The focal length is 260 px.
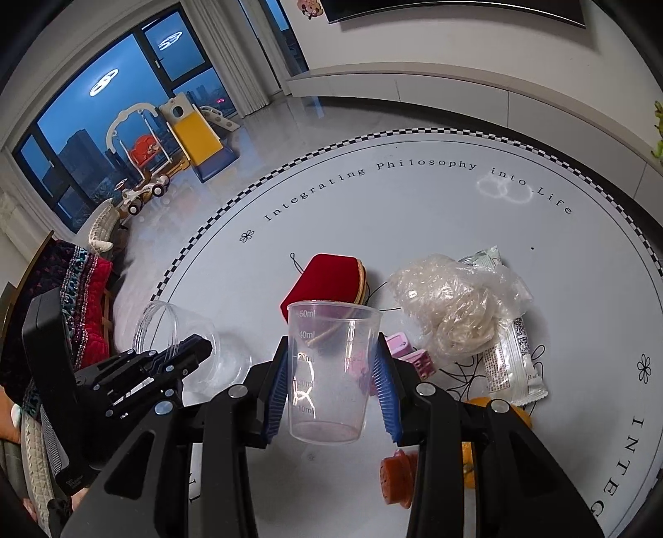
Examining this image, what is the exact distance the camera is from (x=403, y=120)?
1.291 metres

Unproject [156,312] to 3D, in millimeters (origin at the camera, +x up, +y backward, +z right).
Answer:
(-48, -307, -261)

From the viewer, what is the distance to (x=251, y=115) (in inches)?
102.03

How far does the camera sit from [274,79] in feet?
8.328

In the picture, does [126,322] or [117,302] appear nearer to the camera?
[126,322]

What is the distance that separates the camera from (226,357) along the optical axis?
23.2 cm

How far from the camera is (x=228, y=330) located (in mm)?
250

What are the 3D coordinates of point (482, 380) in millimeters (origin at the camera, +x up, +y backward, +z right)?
(-75, -154, 110)

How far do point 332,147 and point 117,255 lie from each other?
2.131 meters

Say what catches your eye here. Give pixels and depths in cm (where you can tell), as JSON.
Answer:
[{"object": "white wrapper", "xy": [514, 364], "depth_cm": 13.1}, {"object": "crumpled plastic film wad", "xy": [448, 306]}, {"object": "clear plastic measuring cup", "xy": [332, 373]}]

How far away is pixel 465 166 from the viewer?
0.949ft

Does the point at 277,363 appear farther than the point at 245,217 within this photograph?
No

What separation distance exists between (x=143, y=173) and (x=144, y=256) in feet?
4.067

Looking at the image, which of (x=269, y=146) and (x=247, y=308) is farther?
(x=269, y=146)

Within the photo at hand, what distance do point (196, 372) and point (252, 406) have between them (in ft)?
0.628

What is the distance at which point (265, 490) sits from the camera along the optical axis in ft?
0.483

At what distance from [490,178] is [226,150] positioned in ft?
6.890

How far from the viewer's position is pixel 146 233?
1.539m
